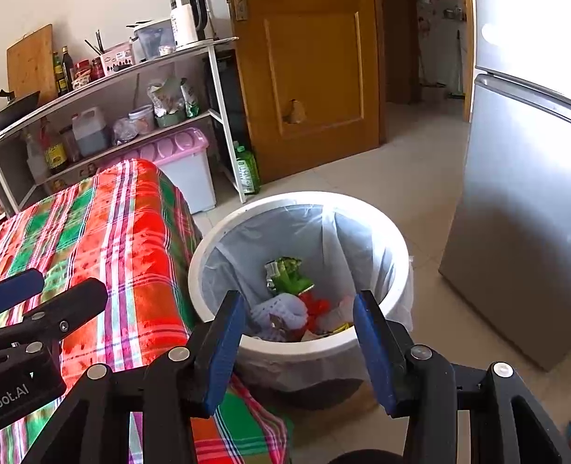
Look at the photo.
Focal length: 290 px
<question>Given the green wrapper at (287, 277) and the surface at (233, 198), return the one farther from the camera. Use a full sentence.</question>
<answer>Between the green wrapper at (287, 277) and the surface at (233, 198), the one lying at greater depth is the surface at (233, 198).</answer>
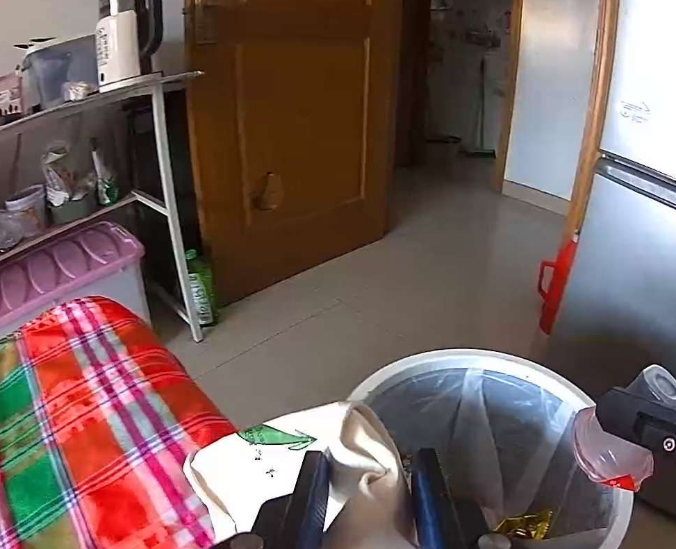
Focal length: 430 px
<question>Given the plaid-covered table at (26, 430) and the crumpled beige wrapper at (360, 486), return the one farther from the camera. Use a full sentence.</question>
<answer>Between the plaid-covered table at (26, 430) and the crumpled beige wrapper at (360, 486), the one lying at greater depth is the plaid-covered table.</answer>
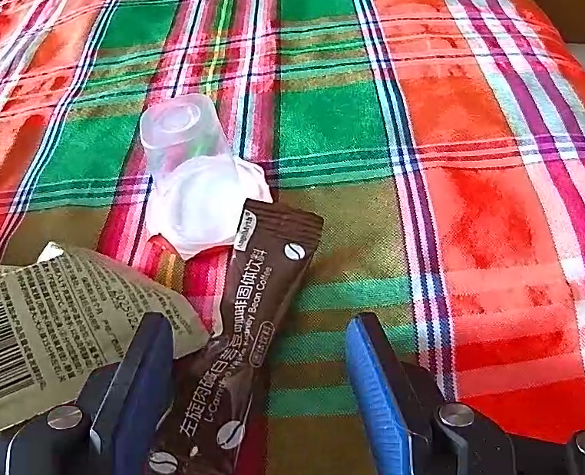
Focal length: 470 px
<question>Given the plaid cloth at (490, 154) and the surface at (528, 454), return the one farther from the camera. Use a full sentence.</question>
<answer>Between the plaid cloth at (490, 154) and the surface at (528, 454), the one lying at greater depth is the plaid cloth at (490, 154).</answer>
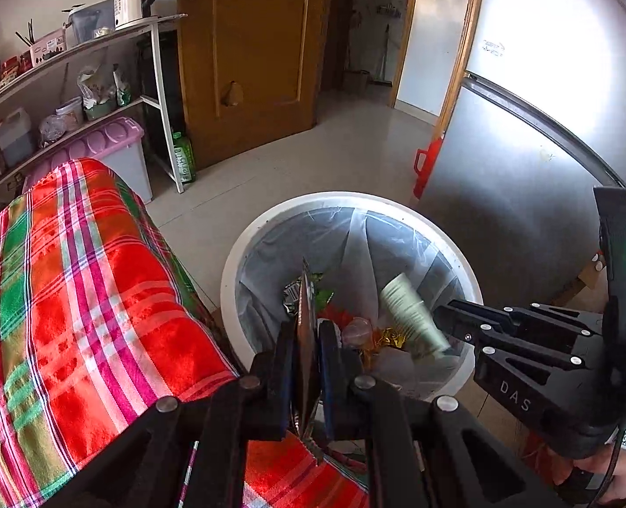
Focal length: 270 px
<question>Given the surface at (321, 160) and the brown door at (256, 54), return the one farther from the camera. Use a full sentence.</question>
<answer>Between the surface at (321, 160) and the brown door at (256, 54), the one lying at greater depth is the surface at (321, 160).</answer>
